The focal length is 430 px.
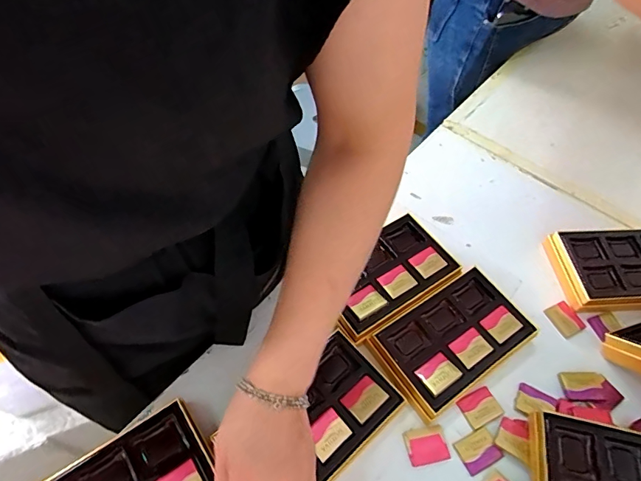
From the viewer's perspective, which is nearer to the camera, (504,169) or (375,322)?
(375,322)

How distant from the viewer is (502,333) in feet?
1.564

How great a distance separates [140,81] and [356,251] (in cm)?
22.0

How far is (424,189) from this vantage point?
25.05 inches

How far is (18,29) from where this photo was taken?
4.22 inches

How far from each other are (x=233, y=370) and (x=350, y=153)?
0.290 meters

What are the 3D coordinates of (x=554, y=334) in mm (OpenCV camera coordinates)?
(282, 113, 516)

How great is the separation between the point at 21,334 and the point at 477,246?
20.53 inches

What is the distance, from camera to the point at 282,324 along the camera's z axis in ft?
1.088

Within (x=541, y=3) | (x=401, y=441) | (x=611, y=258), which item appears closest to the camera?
(x=401, y=441)

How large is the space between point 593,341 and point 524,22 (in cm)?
59.6

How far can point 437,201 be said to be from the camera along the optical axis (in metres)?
0.623

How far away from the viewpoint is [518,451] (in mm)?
427

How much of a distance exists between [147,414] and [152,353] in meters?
0.079

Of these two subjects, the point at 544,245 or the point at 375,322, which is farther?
the point at 544,245

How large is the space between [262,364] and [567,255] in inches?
16.96

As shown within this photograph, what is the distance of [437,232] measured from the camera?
594 mm

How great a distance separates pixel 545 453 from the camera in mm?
399

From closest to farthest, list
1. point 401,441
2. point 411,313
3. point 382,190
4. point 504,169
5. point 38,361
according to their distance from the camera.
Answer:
point 382,190
point 38,361
point 401,441
point 411,313
point 504,169

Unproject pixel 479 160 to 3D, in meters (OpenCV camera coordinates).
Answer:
(0.254, -0.128, 0.685)

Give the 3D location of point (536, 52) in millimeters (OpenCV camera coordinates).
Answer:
(472, -412, 934)

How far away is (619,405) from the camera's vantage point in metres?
0.465

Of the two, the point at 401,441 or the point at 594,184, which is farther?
the point at 594,184
